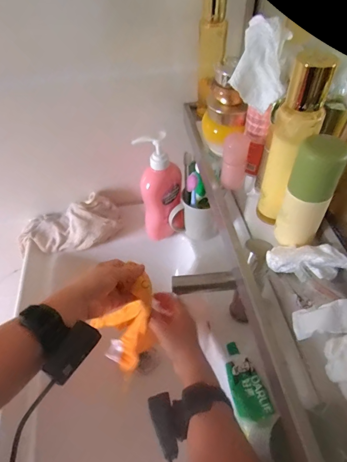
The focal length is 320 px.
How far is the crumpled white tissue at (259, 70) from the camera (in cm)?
33.9
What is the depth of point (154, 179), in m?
0.613
